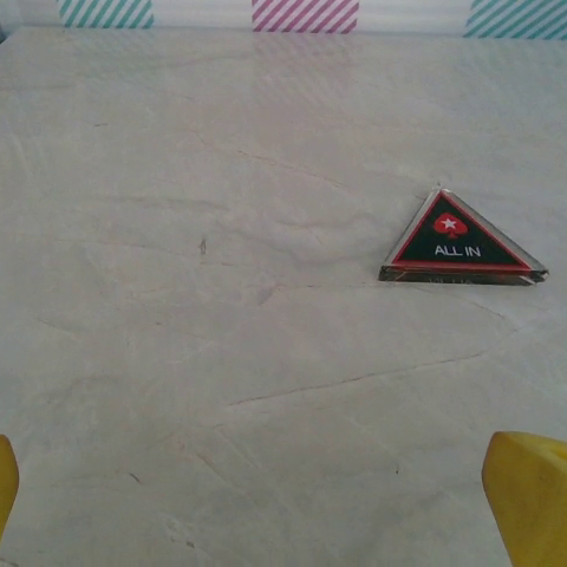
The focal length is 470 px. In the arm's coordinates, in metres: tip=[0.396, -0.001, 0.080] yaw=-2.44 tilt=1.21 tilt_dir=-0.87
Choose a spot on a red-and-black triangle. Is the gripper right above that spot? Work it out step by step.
Red-and-black triangle: at (461, 241)
Going straight down, the gripper lands at: (249, 545)
Error right in the image ≈ 0.097 m
Error up in the image ≈ 0.118 m
Image right, in the arm's axes = (cos(yaw), sin(yaw)) = (cos(-2.44), sin(-2.44)) = (-0.764, -0.645)
Image up, in the arm's axes = (-sin(yaw), cos(yaw)) = (0.645, -0.764)
Move = error right · image right + error up · image up = 0.097 · (-0.764, -0.645) + 0.118 · (0.645, -0.764) = (0.002, -0.153) m
New position = tip + move = (0.396, -0.001) + (0.002, -0.153) = (0.398, -0.154) m
Length of the move = √(0.002² + (-0.153)²) = 0.153 m
Lined up (within 0.02 m)? 0.153 ≥ 0.02, so no
